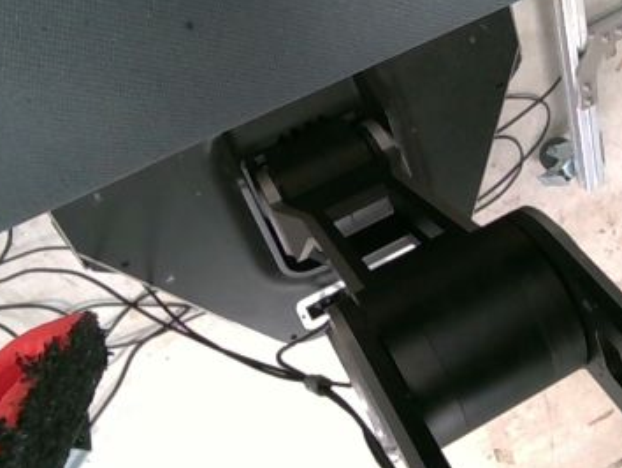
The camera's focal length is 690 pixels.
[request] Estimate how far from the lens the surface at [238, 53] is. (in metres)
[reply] 0.158 metres
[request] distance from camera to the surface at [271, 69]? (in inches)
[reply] 6.4 inches
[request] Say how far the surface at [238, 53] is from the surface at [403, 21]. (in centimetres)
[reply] 4.2 centimetres
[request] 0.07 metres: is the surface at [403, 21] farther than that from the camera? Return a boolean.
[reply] true
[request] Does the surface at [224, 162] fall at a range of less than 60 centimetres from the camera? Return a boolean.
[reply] false
